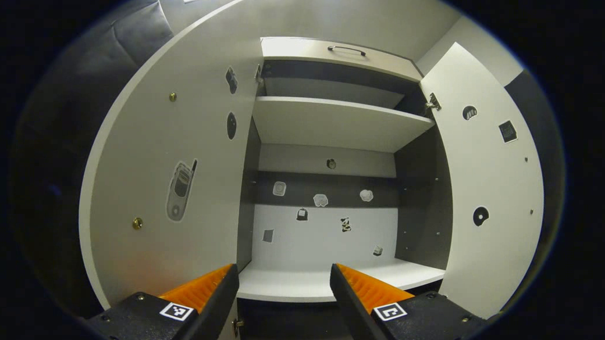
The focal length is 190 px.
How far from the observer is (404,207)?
0.535 m

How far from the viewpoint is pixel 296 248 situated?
20.29 inches

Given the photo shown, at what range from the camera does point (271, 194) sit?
0.559 m

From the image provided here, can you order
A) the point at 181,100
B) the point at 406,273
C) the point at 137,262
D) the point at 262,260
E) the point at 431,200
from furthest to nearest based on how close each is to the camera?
1. the point at 262,260
2. the point at 431,200
3. the point at 406,273
4. the point at 181,100
5. the point at 137,262

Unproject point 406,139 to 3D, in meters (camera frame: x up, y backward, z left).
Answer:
(0.116, -0.515, -0.330)

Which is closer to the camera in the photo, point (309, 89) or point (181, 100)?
point (181, 100)

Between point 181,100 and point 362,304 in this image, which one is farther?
point 181,100

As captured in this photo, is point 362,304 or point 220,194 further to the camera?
point 220,194

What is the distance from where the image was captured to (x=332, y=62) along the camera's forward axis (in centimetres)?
43.7

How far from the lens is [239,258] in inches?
13.90

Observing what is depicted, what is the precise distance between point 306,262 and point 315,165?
34.9cm

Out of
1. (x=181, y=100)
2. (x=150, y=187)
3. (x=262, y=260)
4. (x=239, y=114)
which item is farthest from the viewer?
(x=262, y=260)

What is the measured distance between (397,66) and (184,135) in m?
0.626

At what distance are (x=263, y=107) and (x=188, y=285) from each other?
0.425 m

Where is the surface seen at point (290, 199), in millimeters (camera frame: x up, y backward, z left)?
(-100, -560, 36)

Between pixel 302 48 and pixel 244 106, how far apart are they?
340 mm

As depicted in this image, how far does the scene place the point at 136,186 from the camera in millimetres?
71

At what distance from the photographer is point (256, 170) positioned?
1.781ft

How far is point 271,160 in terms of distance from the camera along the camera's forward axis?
0.593 metres

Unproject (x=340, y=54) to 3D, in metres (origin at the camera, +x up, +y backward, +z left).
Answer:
(0.393, -0.445, -0.122)

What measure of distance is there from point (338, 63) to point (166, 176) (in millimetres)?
521

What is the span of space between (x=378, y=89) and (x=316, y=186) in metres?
0.419

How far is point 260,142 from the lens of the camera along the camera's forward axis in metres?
0.598
